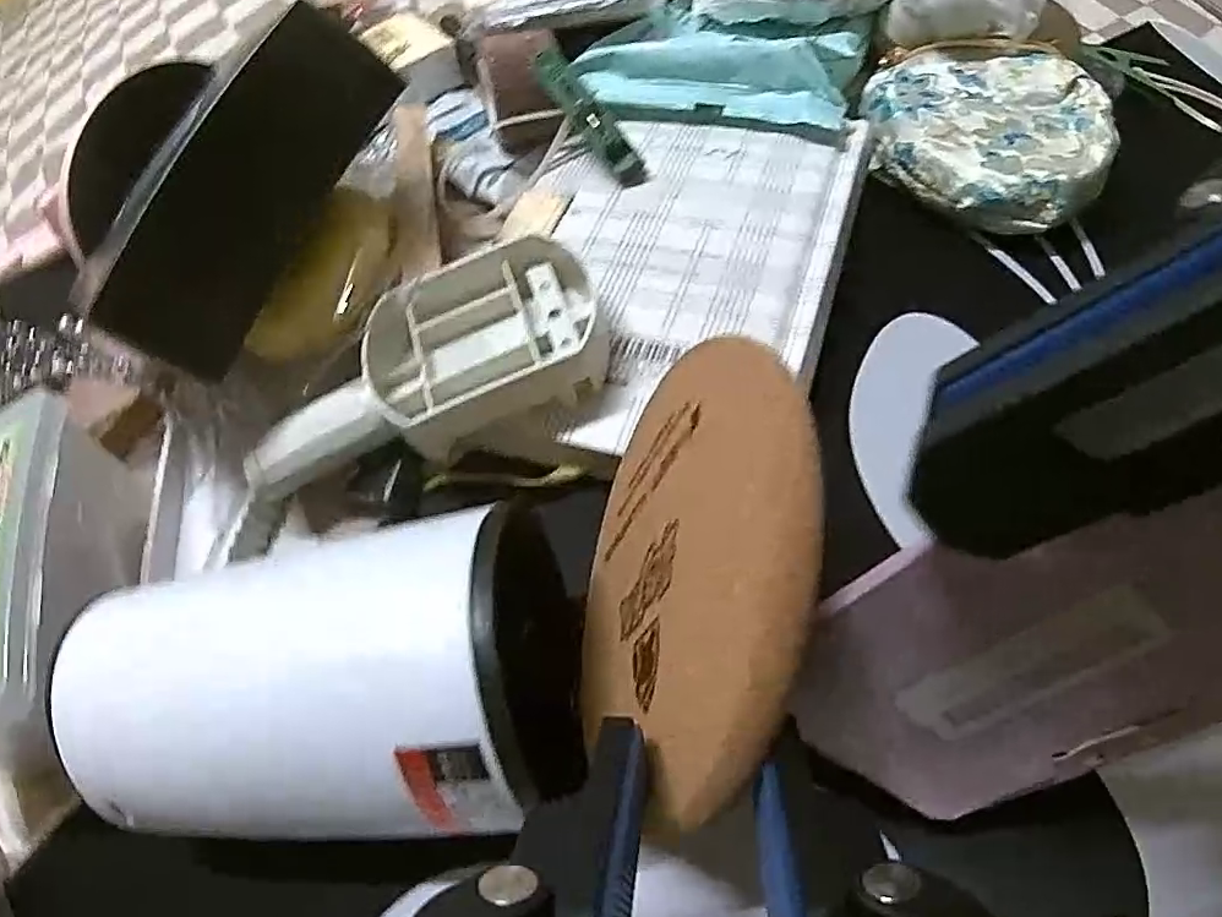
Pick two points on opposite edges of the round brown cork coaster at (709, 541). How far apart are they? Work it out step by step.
Actual size ≈ 7.8 cm
Opposite edges: (655, 802), (757, 343)
Size in pixels = √((757 − 655)² + (802 − 343)²) = 470 px
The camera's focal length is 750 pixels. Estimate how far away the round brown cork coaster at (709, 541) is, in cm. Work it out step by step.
Depth = focal length × actual size ÷ size in pixels = 750 × 7.8 ÷ 470 = 12.4 cm
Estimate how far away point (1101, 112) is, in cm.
20.5
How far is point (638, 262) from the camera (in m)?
0.206
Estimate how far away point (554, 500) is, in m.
0.199
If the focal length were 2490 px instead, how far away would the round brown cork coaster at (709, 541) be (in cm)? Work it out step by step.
Depth = focal length × actual size ÷ size in pixels = 2490 × 7.8 ÷ 470 = 41.3 cm
